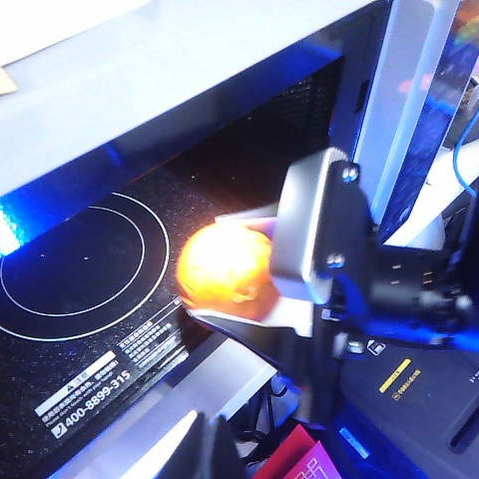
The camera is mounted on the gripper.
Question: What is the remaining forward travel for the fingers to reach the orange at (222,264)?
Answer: ~0.174 metres

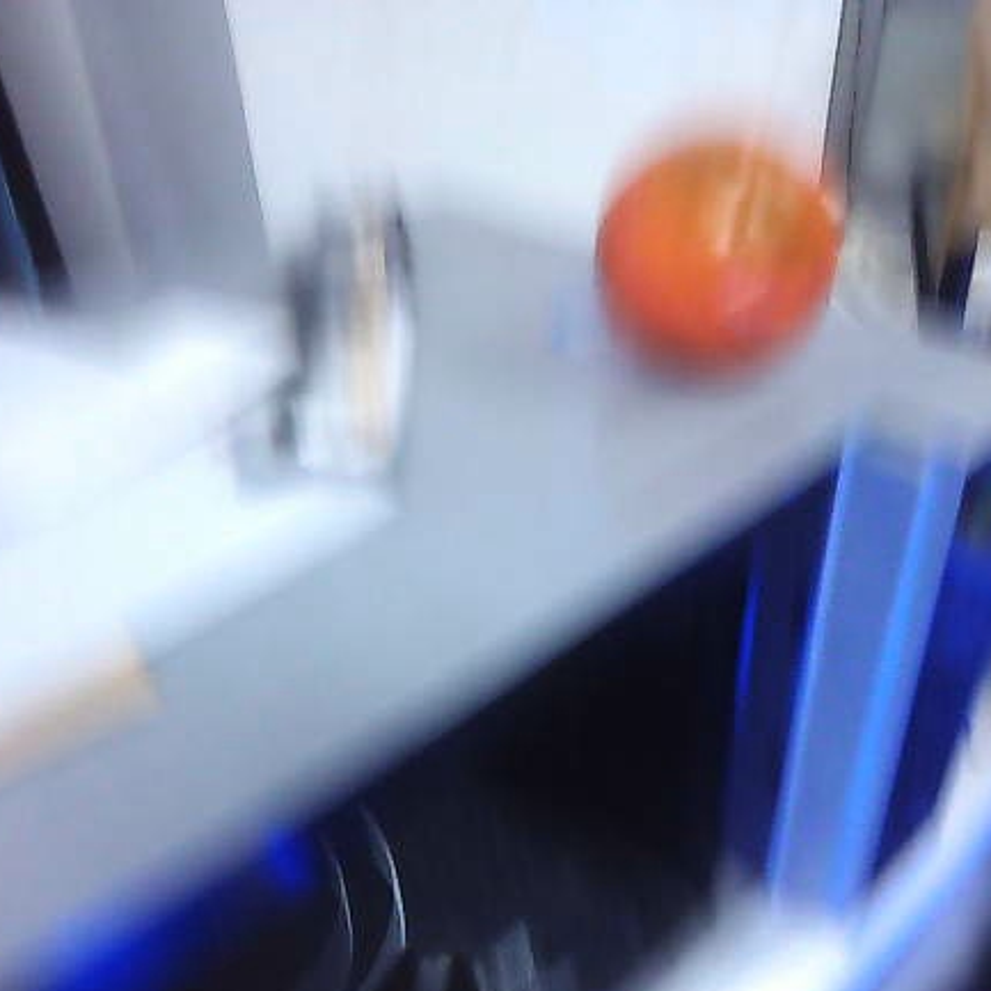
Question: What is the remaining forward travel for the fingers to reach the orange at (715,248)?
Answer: ~0.241 metres

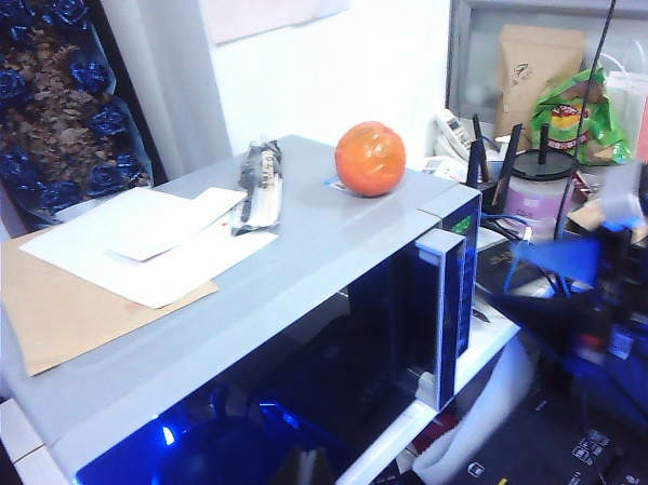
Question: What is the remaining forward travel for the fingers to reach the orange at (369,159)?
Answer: ~0.416 metres

